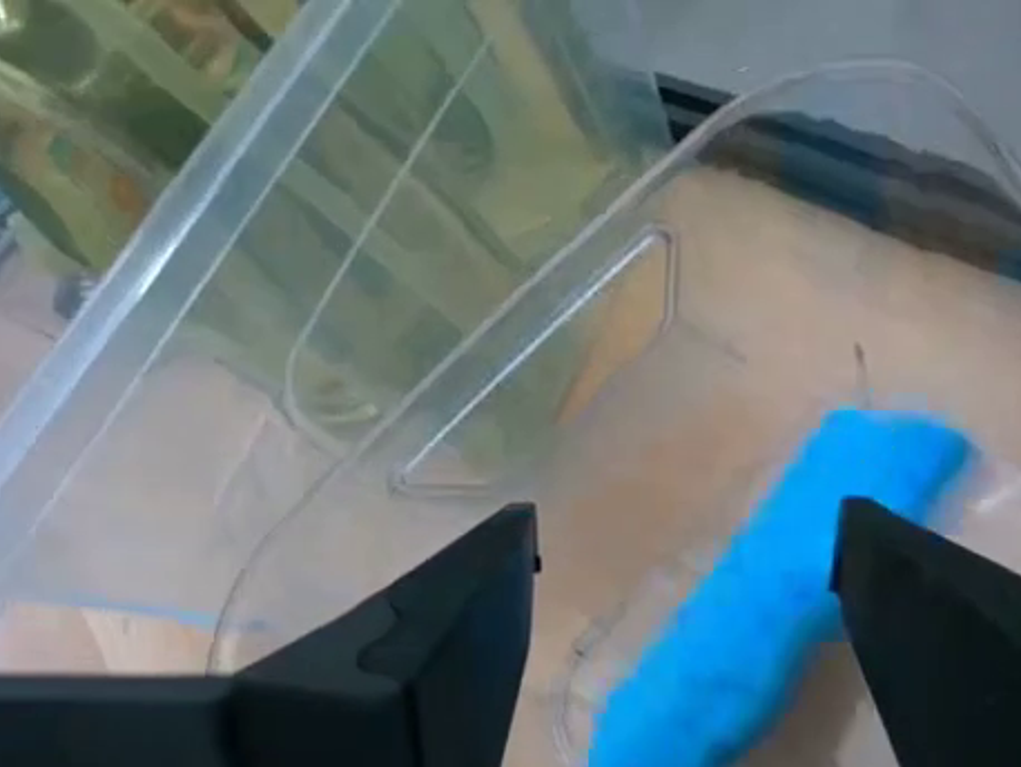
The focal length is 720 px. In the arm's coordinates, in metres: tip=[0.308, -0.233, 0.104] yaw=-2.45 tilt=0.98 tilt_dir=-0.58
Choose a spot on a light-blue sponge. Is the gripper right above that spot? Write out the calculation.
Light-blue sponge: pixel (788, 583)
Going straight down, the gripper lands at: (787, 646)
Offset right in the image ≈ 0.002 m
Offset up in the image ≈ 0.014 m
Image right, in the arm's axes = (cos(yaw), sin(yaw)) = (cos(-2.45), sin(-2.45)) = (-0.770, -0.638)
Image up, in the arm's axes = (-sin(yaw), cos(yaw)) = (0.638, -0.770)
Move = offset right × image right + offset up × image up = 0.002 × (-0.770, -0.638) + 0.014 × (0.638, -0.770) = (0.007, -0.012) m
New position = tip + move = (0.308, -0.233) + (0.007, -0.012) = (0.315, -0.245) m
Distance to move = √(0.007² + (-0.012)²) = 0.014 m
Lined up (within 0.02 m)? 0.014 < 0.02, so yes
